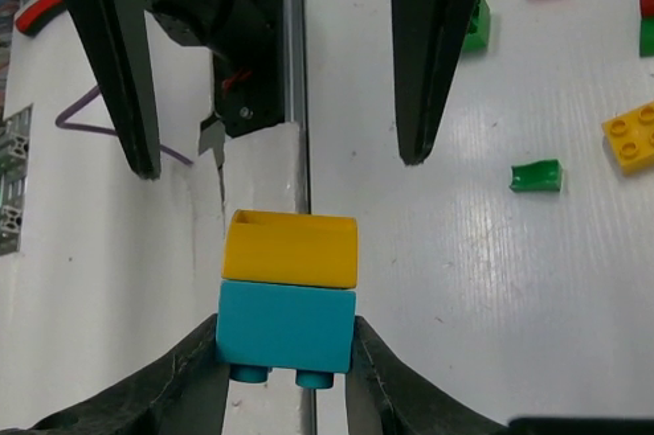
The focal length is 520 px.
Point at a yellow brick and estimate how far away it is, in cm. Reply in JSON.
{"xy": [273, 247], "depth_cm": 12.4}
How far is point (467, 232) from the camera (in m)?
0.38
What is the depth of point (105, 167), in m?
0.68
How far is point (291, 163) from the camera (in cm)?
47.9
